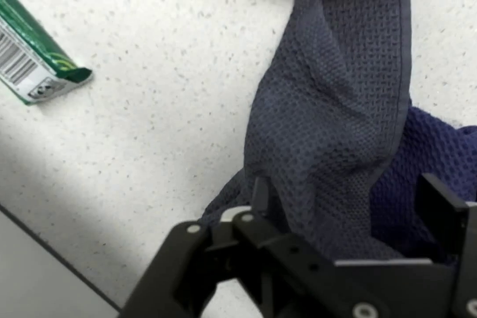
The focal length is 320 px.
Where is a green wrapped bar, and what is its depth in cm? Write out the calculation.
Position in the image: (32, 57)
Edge pixels: (4, 83), (49, 35)
Apparent span = sqrt((49 - 4)**2 + (83 - 35)**2) = 66 px
Physical span ~ 4.4 cm
Depth = focal length * physical span / apparent span = 320 * 4.4 / 66 = 21.3 cm
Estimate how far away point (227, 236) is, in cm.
11.4
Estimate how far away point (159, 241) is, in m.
0.30
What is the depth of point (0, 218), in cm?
28.4
